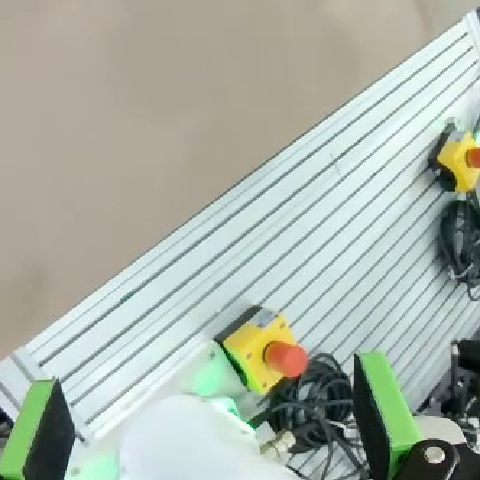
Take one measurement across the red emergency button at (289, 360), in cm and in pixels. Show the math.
Physical size ≈ 5.0 cm
Opposite edges: (264, 352), (305, 365)
Size in pixels = √((305 − 264)² + (365 − 352)²) = 43 px
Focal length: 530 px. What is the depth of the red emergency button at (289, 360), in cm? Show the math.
Depth = focal length × physical size / size in pixels = 530 × 5.0 / 43 = 61.6 cm
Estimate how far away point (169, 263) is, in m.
0.600
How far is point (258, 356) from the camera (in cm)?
60.2
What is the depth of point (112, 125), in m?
0.405
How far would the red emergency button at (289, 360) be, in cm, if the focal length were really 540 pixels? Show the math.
Depth = focal length × physical size / size in pixels = 540 × 5.0 / 43 = 62.8 cm
